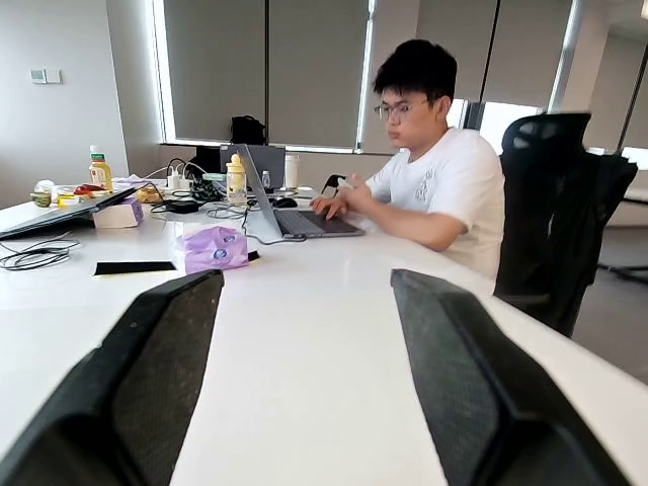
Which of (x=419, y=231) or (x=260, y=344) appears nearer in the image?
(x=260, y=344)

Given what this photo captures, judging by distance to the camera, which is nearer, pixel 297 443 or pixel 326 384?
pixel 297 443

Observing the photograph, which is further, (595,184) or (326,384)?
(595,184)

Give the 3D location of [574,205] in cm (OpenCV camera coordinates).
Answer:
(75.1, -16.2, 89.3)

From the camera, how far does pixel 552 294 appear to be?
90.5 centimetres

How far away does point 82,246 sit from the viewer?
64.5 centimetres

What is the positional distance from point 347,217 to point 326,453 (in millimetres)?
849

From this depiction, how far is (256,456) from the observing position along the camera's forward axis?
0.222 m

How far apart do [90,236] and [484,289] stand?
2.741 ft

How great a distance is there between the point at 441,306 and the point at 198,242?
20.30 inches

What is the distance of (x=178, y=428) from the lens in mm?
72

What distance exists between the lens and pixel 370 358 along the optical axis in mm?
332

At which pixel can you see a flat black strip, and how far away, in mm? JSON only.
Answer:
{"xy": [135, 268], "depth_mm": 539}

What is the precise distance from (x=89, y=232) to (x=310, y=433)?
77.0 cm

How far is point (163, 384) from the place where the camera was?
66mm

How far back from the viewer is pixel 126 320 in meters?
0.066

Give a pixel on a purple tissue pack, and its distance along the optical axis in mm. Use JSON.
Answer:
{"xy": [215, 248], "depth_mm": 530}

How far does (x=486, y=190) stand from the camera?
819mm

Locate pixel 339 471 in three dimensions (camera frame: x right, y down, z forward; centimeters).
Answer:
(1.7, 14.6, 21.3)
